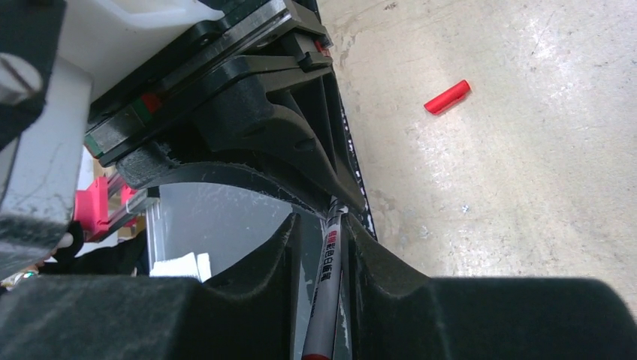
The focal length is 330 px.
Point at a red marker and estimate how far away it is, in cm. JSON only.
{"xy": [445, 100], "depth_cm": 29.7}
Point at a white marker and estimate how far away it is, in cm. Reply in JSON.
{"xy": [321, 326], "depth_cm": 11.3}
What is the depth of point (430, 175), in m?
0.31
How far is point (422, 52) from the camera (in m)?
0.33
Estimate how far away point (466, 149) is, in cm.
29.1
